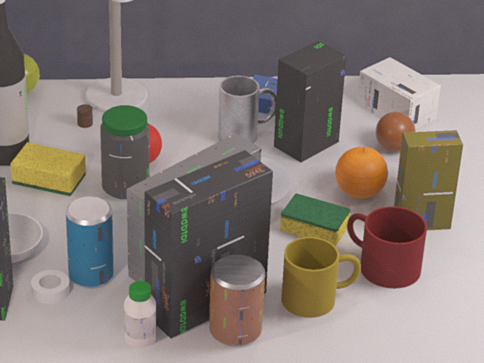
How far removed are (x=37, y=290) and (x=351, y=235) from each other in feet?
1.56

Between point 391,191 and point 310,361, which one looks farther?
point 391,191

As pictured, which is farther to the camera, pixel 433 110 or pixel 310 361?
pixel 433 110

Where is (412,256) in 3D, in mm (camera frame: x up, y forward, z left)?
(-109, 2092, -248)

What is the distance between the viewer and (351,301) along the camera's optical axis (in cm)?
209.2

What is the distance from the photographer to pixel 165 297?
6.497ft

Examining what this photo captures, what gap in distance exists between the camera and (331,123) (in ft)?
7.83

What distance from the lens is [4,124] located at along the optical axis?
2.29 m

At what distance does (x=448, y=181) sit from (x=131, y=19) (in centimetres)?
89.7

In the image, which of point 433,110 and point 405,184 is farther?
point 433,110

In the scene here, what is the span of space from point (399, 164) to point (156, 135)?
0.40 metres

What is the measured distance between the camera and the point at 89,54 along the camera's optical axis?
2.87 metres

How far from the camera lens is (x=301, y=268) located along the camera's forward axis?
2014mm

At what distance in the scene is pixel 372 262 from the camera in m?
2.11

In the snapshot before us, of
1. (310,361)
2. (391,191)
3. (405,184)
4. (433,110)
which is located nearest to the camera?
(310,361)

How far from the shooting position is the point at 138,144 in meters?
2.22

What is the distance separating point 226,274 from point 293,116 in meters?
0.46

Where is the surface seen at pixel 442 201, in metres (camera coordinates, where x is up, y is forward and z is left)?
(-0.031, 2.206, -0.306)

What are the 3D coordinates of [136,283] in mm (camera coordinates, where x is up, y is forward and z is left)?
(-140, 1968, 144)

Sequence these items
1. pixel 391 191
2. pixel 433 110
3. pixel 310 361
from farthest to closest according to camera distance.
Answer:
pixel 433 110 → pixel 391 191 → pixel 310 361

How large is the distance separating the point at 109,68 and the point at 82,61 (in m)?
0.06

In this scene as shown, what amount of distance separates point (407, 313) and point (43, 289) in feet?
1.72

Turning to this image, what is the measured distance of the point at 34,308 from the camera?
2.06 m
